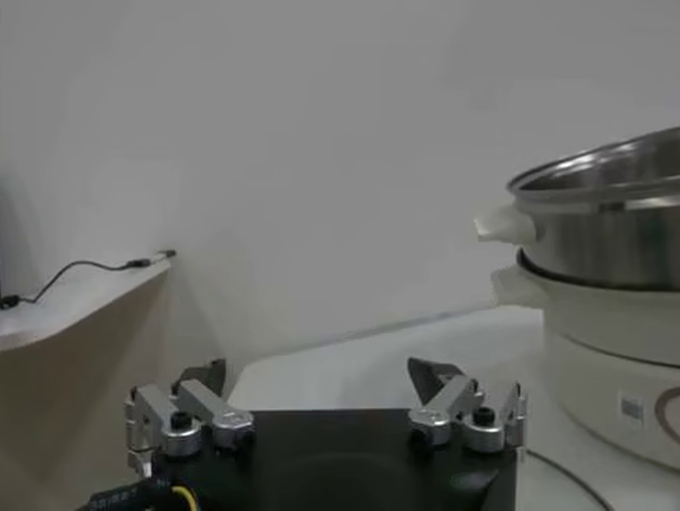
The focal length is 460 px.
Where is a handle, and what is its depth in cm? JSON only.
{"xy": [504, 225], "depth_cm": 39.0}
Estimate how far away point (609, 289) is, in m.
0.313
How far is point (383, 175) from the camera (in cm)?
70.1
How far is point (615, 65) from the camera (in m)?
0.625
